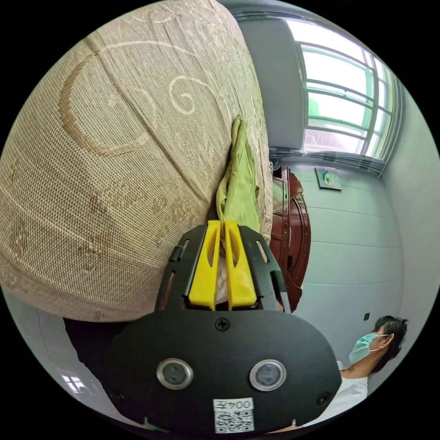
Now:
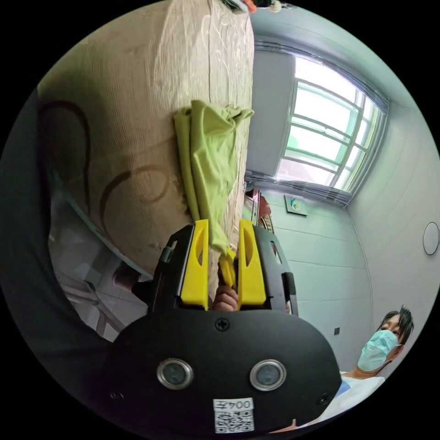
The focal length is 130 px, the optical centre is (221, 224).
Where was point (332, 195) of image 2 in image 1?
[365, 164]
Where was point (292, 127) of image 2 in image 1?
[309, 94]
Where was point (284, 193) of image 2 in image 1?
[315, 165]
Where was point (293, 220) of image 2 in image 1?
[327, 197]
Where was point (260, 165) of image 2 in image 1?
[284, 140]
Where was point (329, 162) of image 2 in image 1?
[356, 128]
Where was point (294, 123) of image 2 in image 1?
[311, 88]
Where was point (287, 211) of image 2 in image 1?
[320, 187]
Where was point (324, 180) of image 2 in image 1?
[354, 147]
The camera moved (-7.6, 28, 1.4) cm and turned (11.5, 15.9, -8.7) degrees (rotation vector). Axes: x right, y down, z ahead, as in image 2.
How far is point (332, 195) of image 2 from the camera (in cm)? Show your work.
Match in image 1: (365, 164)
Lens distortion: too large to triangulate
Depth by eye ~ 262.5 cm
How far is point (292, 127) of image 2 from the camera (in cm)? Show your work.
Match in image 1: (309, 94)
Lens distortion: too large to triangulate
Depth by eye ~ 195.7 cm
